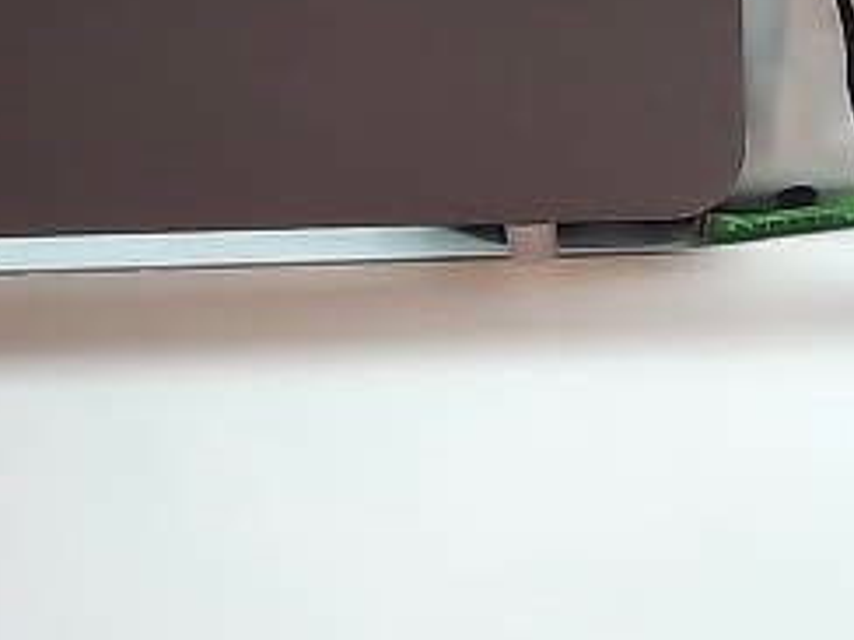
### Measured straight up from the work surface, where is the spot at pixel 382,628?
~0.000 m

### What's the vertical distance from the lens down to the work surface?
~0.260 m

